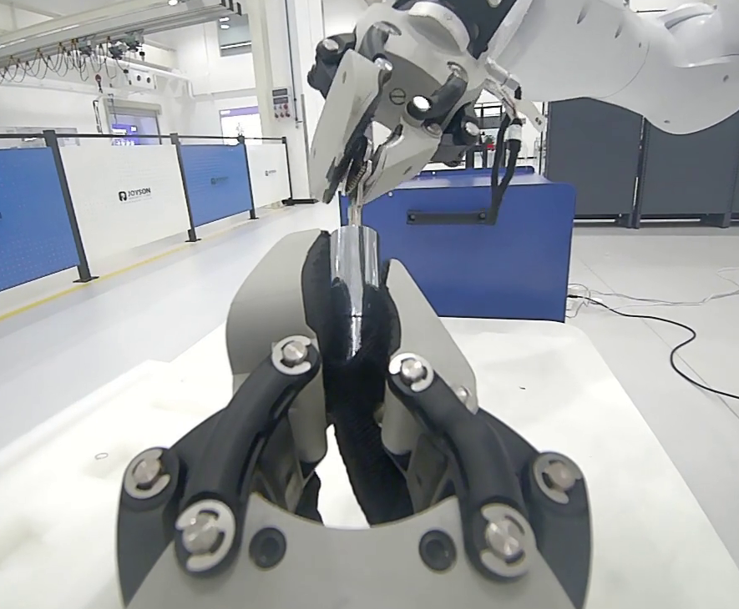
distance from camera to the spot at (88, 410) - 1.3 ft
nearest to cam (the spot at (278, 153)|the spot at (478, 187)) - the spot at (478, 187)
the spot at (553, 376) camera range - 1.6 ft
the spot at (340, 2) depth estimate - 20.5 ft
